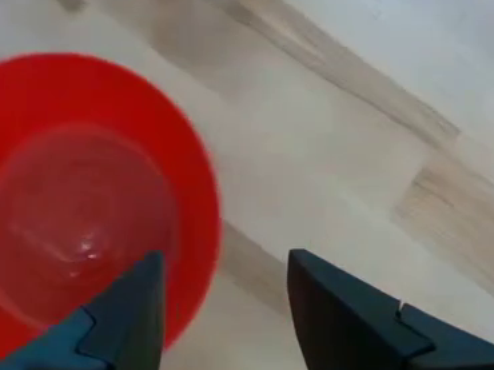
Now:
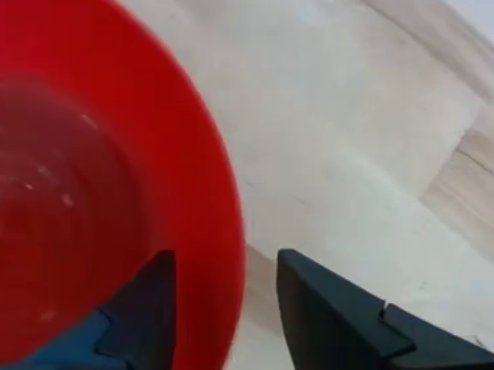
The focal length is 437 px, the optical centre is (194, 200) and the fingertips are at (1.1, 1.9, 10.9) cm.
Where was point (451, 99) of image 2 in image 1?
[406, 148]
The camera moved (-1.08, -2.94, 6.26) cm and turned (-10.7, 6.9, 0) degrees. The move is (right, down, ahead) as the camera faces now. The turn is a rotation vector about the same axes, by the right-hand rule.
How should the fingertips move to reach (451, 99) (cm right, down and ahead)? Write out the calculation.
In image 1: (406, 148)
Lens distortion: small
Corrected for the turn = (406, 148) rotated by (10.7, -6.9, 0) degrees = (351, 67)
Parallax in x = 351 - 451 = -100 px
Pixels from centre = 351 - 194 = 157 px
Depth = (focal length · move right - pixels from centre · move ahead) / parallax = (437 · (-1.08) - 157 · 6.26) / (-100) = (-471.96 - 982.82) / (-100) = -1454.78 / (-100) = 14.5 cm
Right of the camera = (x - centre x) · depth / focal length = (451 - 194) · 14.5 / 437 = 8.5 cm
Down from the camera = (y - centre y) · depth / focal length = (99 - 200) · 14.5 / 437 = -3.4 cm
From the fingertips = (right, down, depth) - fingertips = (8.5, -3.4, 14.5) - (1.1, 1.9, 10.9) = (7.4, -5.3, 3.6) cm
If I closed now, would that point be between the fingertips? no
